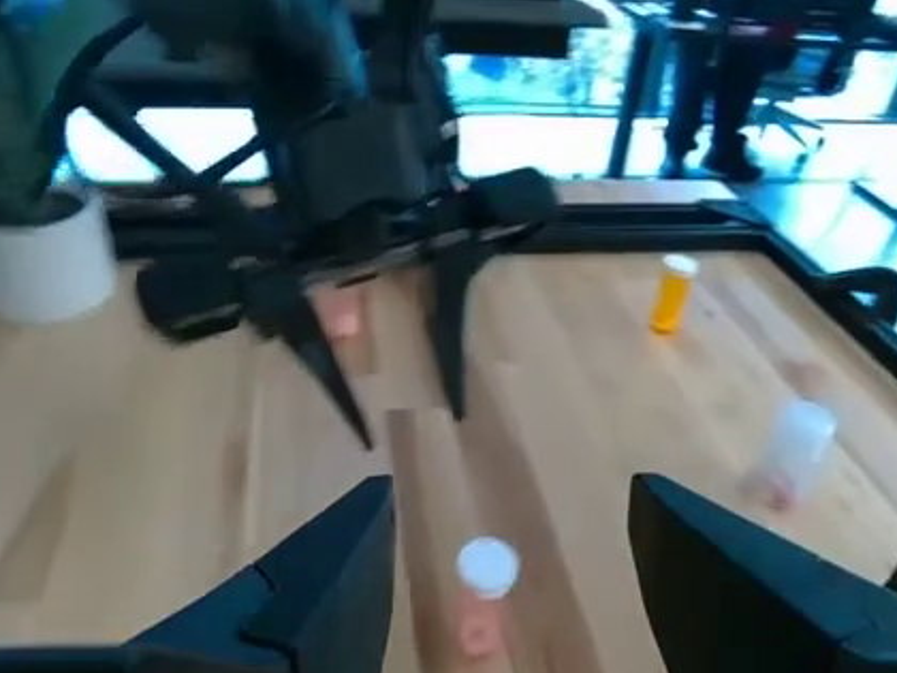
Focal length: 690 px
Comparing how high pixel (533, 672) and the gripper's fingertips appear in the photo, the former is lower.
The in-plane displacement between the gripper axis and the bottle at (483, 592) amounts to 0mm left and 131mm down.
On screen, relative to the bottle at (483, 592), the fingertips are higher.
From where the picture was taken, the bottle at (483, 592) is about 294mm away.
